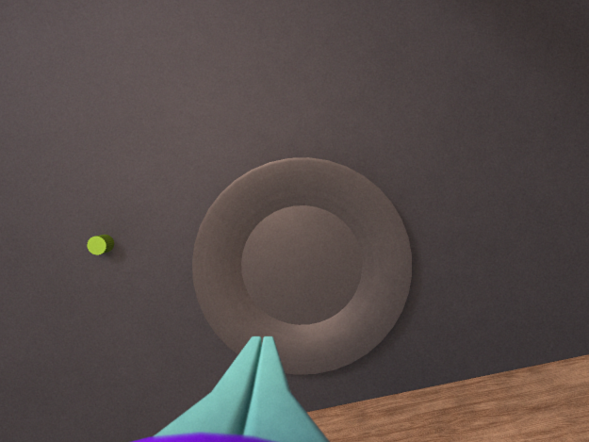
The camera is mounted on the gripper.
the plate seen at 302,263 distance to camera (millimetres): 338
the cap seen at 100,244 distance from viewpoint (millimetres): 323
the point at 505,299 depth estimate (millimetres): 347
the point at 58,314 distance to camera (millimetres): 344
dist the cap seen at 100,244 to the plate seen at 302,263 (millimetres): 198
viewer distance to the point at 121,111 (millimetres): 329
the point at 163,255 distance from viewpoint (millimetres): 340
